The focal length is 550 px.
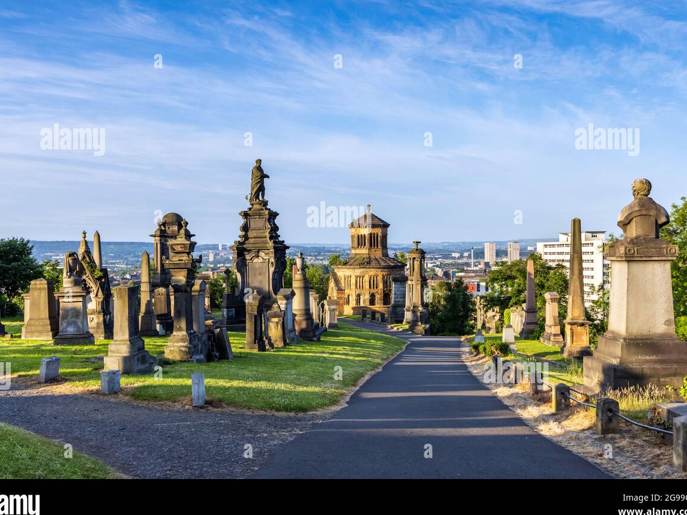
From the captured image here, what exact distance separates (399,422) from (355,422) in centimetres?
86

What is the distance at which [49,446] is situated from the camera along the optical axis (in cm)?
813

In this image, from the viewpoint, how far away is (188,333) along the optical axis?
17531 mm

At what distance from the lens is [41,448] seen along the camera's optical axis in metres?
7.89

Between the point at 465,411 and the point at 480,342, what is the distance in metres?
17.0

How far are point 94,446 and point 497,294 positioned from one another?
50251 mm

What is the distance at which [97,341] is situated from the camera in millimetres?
21855

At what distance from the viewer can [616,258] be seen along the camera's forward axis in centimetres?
1160

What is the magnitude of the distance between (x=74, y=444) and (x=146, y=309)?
15.9m

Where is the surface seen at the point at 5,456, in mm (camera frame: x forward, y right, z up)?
(7231, -4406, -2593)

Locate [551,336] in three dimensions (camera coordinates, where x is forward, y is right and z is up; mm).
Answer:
(29043, 10843, -4123)

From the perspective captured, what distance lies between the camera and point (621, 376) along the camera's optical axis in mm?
11272

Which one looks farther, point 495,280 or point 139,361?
point 495,280

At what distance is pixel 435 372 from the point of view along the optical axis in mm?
20168

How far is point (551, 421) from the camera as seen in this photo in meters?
10.7

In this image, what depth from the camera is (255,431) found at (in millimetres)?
10190

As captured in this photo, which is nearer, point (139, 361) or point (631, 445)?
point (631, 445)

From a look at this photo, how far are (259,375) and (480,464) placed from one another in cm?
848

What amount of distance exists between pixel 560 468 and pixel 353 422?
4218 mm

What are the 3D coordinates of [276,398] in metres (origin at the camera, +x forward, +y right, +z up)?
(12.63, -1.53, -3.21)
